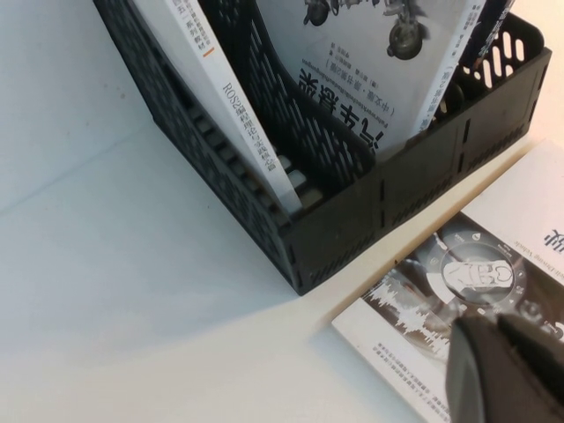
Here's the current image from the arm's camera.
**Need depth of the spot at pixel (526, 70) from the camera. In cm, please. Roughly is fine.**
Approx. 38 cm.

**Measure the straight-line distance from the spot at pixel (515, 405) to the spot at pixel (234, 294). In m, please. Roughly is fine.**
Approx. 0.38 m.

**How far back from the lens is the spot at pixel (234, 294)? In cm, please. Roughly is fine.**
Approx. 45 cm.

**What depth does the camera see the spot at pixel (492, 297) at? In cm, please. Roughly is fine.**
Approx. 37 cm.

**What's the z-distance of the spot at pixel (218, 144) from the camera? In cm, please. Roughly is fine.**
Approx. 39 cm.

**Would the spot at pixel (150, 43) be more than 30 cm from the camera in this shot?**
Yes.

